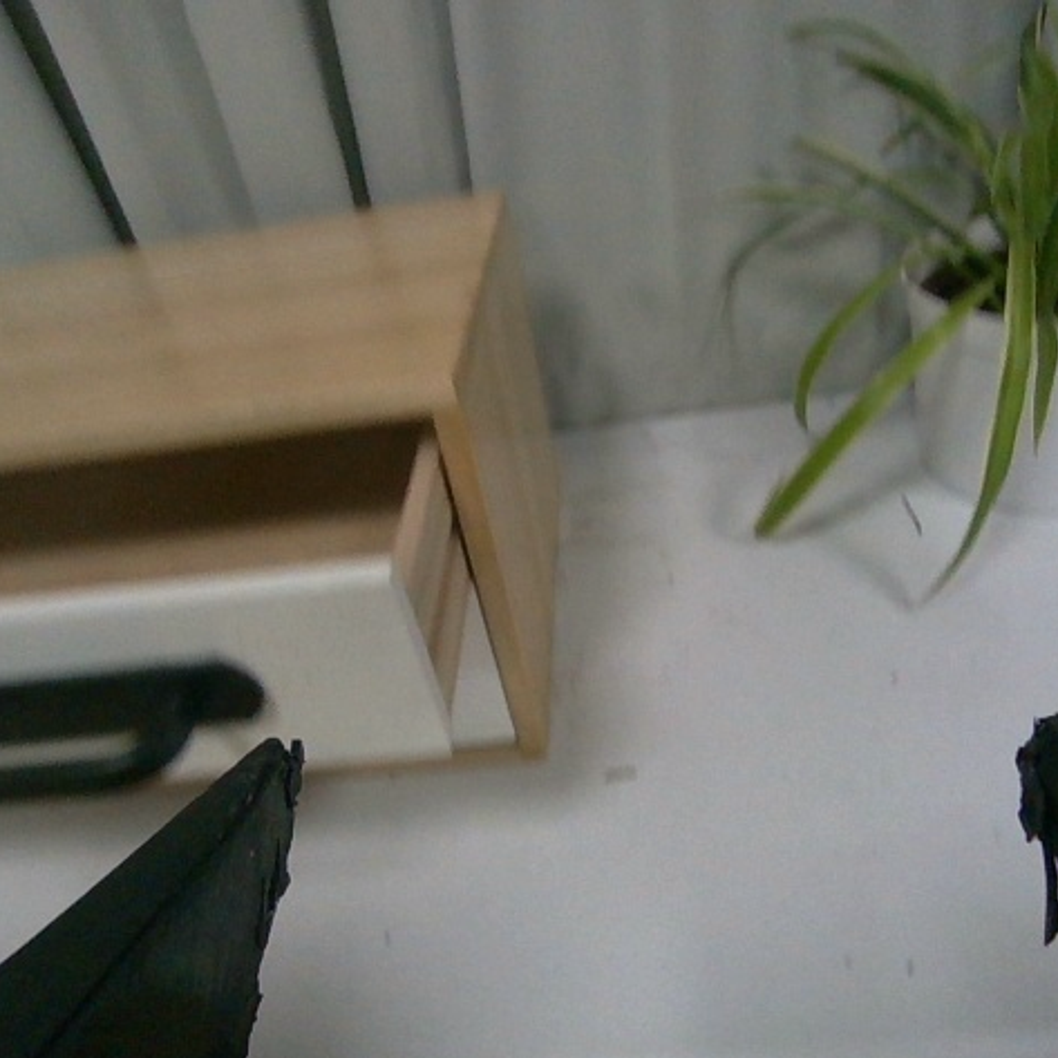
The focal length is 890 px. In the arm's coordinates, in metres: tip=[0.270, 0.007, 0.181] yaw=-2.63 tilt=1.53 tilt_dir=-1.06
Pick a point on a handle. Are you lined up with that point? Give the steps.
Handle: pixel (25, 728)
Going straight down, the gripper lands: below the picture
Offset right in the picture ≈ -0.187 m
Offset up in the picture ≈ 0.129 m
Picture right, in the arm's axes = (cos(yaw), sin(yaw)) = (cos(-2.63), sin(-2.63)) = (-0.872, -0.490)
Picture up, in the arm's axes = (-sin(yaw), cos(yaw)) = (0.490, -0.872)
Move = offset right × picture right + offset up × picture up = -0.187 × (-0.872, -0.490) + 0.129 × (0.490, -0.872) = (0.226, -0.021) m
New position = tip + move = (0.270, 0.007) + (0.226, -0.021) = (0.496, -0.014) m
Length of the move = √(0.226² + (-0.021)²) = 0.227 m
Lined up (within 0.02 m)? 0.227 ≥ 0.02, so no
